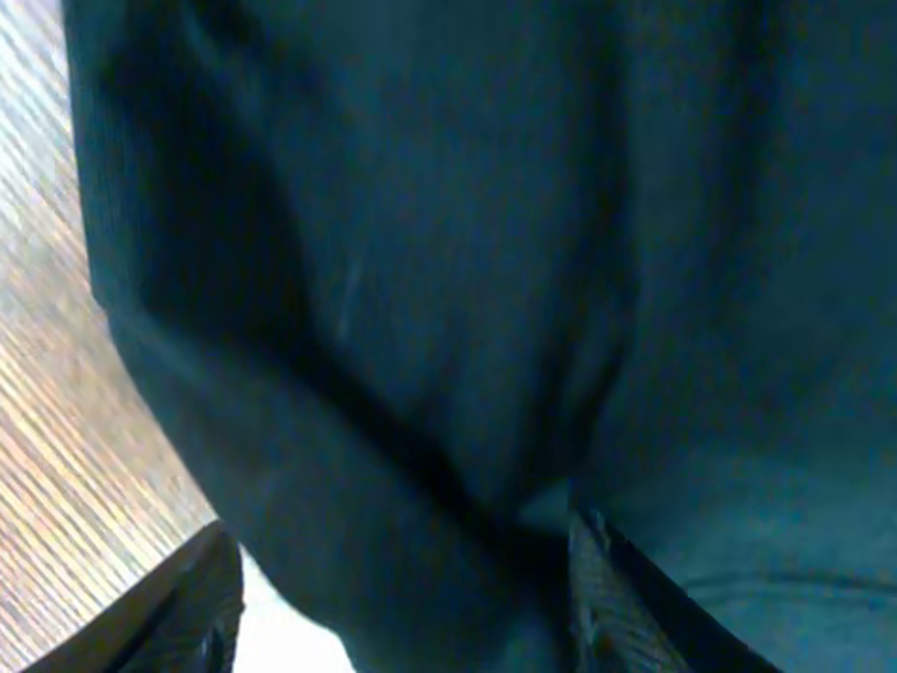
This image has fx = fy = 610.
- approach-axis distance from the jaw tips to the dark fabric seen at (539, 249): 19mm
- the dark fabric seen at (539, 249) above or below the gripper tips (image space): Above
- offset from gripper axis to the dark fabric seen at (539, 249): Right by 24mm; up by 44mm
